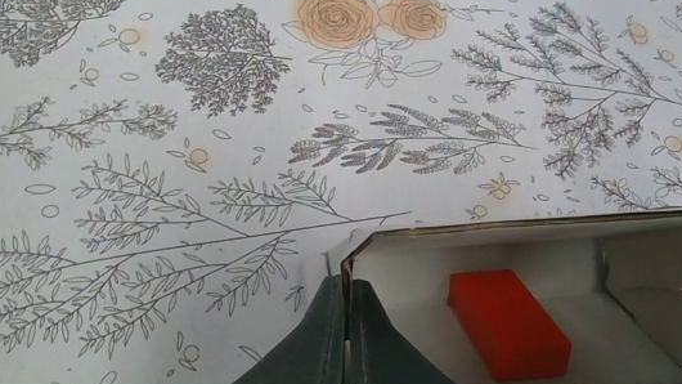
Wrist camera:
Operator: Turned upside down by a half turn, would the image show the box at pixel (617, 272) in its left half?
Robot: yes
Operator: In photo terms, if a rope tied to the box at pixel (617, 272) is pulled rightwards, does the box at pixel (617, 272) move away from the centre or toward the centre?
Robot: away from the centre
